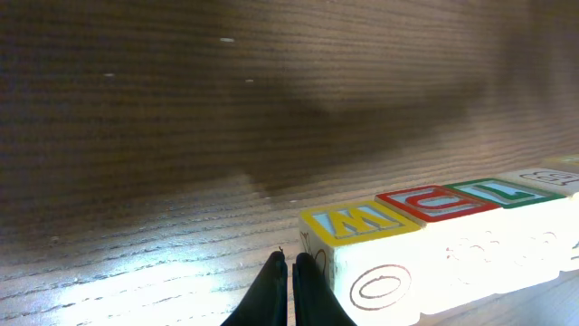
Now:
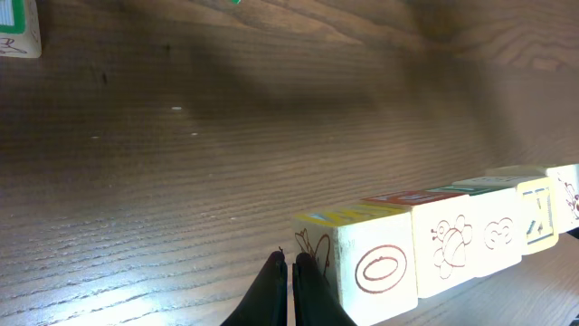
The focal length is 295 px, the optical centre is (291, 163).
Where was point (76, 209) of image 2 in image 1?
[84, 181]
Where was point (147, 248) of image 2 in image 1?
[181, 237]
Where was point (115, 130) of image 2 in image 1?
[139, 67]
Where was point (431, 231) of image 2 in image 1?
moved
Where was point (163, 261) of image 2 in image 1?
[202, 254]
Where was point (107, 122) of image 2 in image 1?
[127, 53]
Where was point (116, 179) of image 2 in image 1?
[140, 140]
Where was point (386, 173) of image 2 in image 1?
[479, 151]
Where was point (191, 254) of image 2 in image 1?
[238, 246]
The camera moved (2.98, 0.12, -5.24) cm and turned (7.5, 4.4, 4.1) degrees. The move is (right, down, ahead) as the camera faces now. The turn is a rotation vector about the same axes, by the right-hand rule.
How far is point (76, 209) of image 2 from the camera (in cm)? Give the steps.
Match in image 1: (84, 181)
Lens distortion: small
Without the rotation = (84, 181) rotated by (-7.5, -4.4, -4.1) degrees = (47, 240)
Shift in y = 240 - 209 = 31 px
Pixels from centre = 240 - 163 = 77 px
Depth = (focal length * move down - pixels from centre * move ahead) / shift = (295 * 0.12 - 77 * (-5.24)) / 31 = (35.4 - (-403.48)) / 31 = 438.88 / 31 = 14.2 cm
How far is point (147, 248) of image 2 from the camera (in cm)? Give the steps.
Match in image 1: (181, 237)
Lens distortion: small
Without the rotation = (181, 237) rotated by (-7.5, -4.4, -4.1) degrees = (156, 292)
Shift in y = 292 - 248 = 44 px
Pixels from centre = 292 - 163 = 129 px
Depth = (focal length * move down - pixels from centre * move ahead) / shift = (295 * 0.12 - 129 * (-5.24)) / 44 = (35.4 - (-675.96)) / 44 = 711.36 / 44 = 16.2 cm
